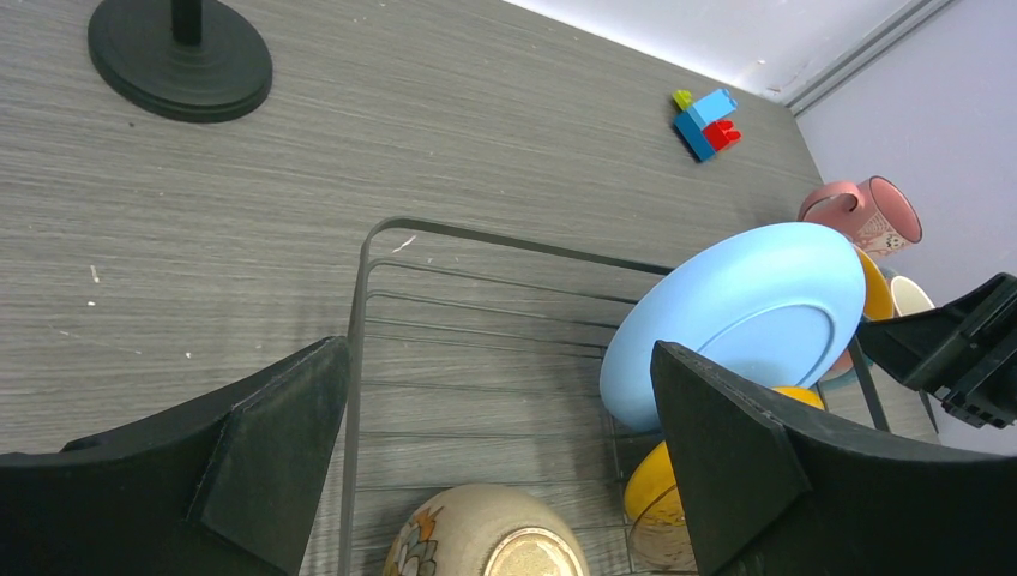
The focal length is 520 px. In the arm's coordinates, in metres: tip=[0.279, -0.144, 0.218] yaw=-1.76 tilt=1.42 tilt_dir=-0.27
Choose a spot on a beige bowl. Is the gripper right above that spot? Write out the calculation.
Beige bowl: pixel (481, 531)
Where the gripper would land: (339, 475)
Offset right in the picture ≈ 0.056 m
Offset up in the picture ≈ -0.034 m
Picture right, in the arm's axes = (cos(yaw), sin(yaw)) = (cos(-1.76), sin(-1.76)) = (-0.188, -0.982)
Picture up, in the arm's axes = (-sin(yaw), cos(yaw)) = (0.982, -0.188)
Move = offset right · picture right + offset up · picture up = 0.056 · (-0.188, -0.982) + (-0.034) · (0.982, -0.188) = (-0.044, -0.049) m
New position = tip + move = (0.279, -0.144) + (-0.044, -0.049) = (0.235, -0.193) m
Distance to move = √((-0.044)² + (-0.049)²) = 0.066 m
Lined up (within 0.02 m)? 0.066 ≥ 0.02, so no
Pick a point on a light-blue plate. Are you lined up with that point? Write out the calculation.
Light-blue plate: pixel (757, 305)
Where the gripper would land: (339, 475)
Offset right in the picture ≈ 0.195 m
Offset up in the picture ≈ 0.086 m
Picture right, in the arm's axes = (cos(yaw), sin(yaw)) = (cos(-1.76), sin(-1.76)) = (-0.188, -0.982)
Picture up, in the arm's axes = (-sin(yaw), cos(yaw)) = (0.982, -0.188)
Move = offset right · picture right + offset up · picture up = 0.195 · (-0.188, -0.982) + 0.086 · (0.982, -0.188) = (0.048, -0.208) m
New position = tip + move = (0.279, -0.144) + (0.048, -0.208) = (0.327, -0.352) m
Distance to move = √(0.048² + (-0.208)²) = 0.213 m
Lined up (within 0.02 m)? 0.213 ≥ 0.02, so no
